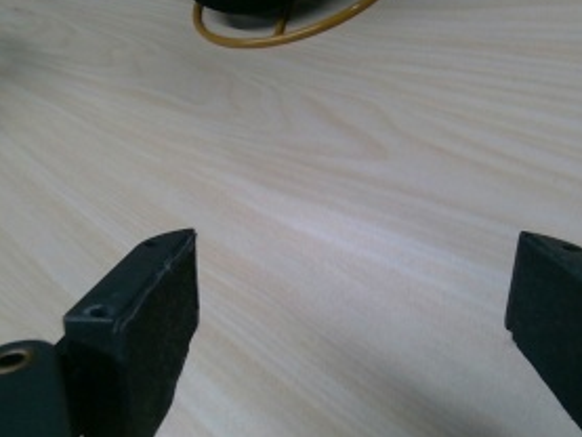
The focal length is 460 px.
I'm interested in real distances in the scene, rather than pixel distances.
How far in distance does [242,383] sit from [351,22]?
0.216 metres

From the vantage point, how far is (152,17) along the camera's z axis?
0.364 metres

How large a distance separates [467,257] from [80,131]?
0.829 feet

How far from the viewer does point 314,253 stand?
0.187 metres

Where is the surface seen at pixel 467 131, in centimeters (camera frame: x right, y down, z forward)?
(7.8, -3.8, 19.8)

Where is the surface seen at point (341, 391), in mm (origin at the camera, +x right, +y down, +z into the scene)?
(17, 58, 152)

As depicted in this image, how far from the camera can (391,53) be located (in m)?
0.246

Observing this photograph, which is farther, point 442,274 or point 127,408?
point 442,274

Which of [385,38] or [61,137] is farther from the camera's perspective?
[61,137]

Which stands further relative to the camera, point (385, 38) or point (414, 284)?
point (385, 38)

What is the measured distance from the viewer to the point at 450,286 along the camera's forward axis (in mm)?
160

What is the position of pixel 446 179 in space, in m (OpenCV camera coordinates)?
(0.065, -0.016, 0.187)

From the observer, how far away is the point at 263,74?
271mm

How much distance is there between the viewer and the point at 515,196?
0.173 m

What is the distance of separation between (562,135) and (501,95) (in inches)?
1.37

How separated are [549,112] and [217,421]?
182mm

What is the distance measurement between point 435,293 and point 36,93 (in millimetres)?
335

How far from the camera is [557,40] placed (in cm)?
21.3

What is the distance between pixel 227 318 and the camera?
7.18 inches

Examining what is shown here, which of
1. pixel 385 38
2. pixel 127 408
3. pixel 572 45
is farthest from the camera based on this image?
pixel 385 38

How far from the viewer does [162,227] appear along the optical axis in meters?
0.224

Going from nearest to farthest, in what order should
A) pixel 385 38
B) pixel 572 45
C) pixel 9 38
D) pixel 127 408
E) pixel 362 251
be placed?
pixel 127 408 → pixel 362 251 → pixel 572 45 → pixel 385 38 → pixel 9 38

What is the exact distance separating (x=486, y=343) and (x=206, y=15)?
0.296 meters
